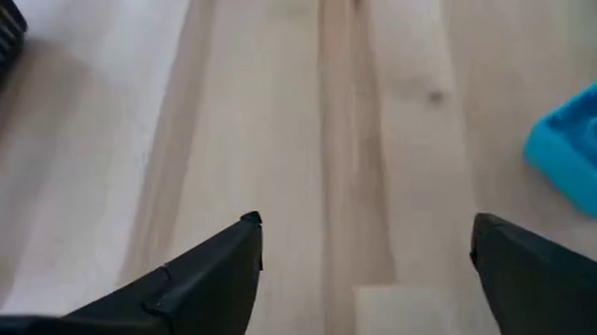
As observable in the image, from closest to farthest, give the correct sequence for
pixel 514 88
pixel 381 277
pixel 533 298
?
pixel 533 298
pixel 381 277
pixel 514 88

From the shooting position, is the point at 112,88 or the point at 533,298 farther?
the point at 112,88

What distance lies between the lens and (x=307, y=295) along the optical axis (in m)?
0.14

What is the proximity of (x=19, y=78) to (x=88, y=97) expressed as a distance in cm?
4.9

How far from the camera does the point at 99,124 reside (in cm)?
19.3

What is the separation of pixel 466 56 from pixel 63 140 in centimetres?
18.4

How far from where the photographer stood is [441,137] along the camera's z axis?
150 millimetres

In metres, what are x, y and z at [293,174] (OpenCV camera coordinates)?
(-0.002, 0.003, 0.157)

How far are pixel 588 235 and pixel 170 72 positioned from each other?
0.19 metres

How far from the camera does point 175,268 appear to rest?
0.249 feet

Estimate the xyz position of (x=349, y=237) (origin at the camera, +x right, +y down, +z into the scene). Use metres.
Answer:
(0.018, 0.025, 0.141)

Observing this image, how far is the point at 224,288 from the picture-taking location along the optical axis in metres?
0.08

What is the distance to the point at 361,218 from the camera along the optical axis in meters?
0.14

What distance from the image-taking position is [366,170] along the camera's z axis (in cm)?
15.1

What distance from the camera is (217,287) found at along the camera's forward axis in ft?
0.25

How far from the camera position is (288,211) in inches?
5.93

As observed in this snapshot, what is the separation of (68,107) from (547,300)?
211mm

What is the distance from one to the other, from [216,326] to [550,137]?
0.357 ft

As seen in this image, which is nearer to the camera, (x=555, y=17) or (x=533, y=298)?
(x=533, y=298)

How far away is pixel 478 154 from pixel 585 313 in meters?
0.09

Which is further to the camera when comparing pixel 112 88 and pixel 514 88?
pixel 112 88

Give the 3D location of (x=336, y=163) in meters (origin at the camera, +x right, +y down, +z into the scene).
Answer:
(0.015, -0.002, 0.155)

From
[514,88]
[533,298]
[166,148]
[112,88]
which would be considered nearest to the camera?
[533,298]
